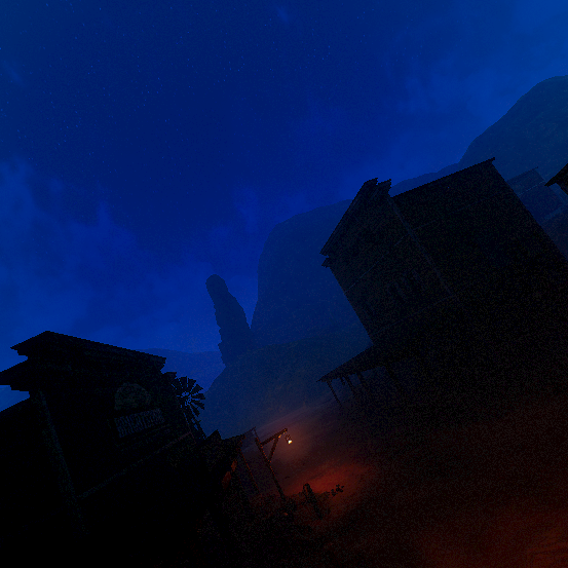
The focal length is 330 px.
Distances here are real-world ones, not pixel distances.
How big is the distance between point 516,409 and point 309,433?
60.8 feet

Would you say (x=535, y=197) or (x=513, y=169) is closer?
(x=535, y=197)

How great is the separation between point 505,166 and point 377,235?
243 ft

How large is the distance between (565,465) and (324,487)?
32.0 ft

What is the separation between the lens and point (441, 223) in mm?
18715

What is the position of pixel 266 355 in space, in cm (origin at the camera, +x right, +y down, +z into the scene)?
(-377, 1560, 7001)

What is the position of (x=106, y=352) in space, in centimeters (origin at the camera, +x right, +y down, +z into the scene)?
(-593, 232, 1075)

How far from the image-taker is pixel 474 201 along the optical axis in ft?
64.8

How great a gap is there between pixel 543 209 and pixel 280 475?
1952 inches

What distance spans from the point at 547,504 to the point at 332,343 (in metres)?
57.2

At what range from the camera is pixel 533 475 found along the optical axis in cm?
881

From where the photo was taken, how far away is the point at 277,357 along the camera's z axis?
218 ft

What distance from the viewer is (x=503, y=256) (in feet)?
73.9

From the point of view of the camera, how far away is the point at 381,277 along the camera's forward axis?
22.0m

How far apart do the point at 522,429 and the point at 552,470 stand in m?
2.99

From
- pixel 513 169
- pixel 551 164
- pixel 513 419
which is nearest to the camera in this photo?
pixel 513 419

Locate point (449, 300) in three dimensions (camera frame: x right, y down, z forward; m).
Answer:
(8.70, 0.91, 17.50)

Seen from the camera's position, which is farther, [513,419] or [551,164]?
[551,164]

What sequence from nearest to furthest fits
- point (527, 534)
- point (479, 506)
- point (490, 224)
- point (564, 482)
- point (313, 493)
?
1. point (527, 534)
2. point (564, 482)
3. point (479, 506)
4. point (313, 493)
5. point (490, 224)

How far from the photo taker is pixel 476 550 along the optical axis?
729 cm

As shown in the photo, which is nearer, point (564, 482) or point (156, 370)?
point (564, 482)

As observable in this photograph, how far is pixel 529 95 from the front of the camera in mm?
82472

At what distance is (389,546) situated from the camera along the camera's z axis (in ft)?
28.9
